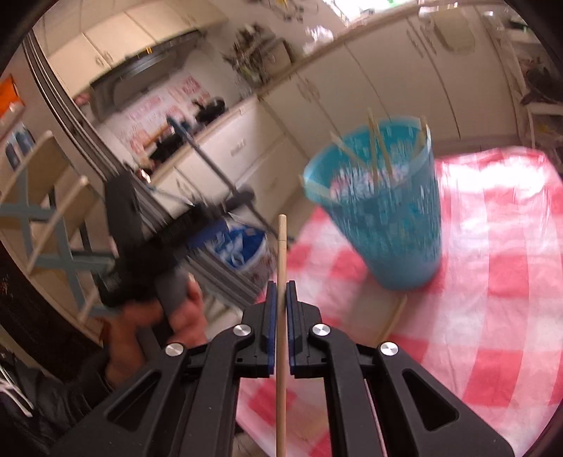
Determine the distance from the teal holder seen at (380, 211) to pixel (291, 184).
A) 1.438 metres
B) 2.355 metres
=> A)
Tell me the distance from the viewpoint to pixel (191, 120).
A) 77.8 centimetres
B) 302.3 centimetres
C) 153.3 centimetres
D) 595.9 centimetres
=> C)
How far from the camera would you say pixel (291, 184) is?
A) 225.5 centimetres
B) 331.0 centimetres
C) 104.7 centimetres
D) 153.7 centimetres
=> D)
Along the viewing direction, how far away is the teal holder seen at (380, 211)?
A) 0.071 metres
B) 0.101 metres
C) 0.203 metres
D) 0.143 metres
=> D)
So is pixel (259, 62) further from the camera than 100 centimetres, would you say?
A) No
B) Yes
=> B)
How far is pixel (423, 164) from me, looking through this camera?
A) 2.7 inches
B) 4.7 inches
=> B)
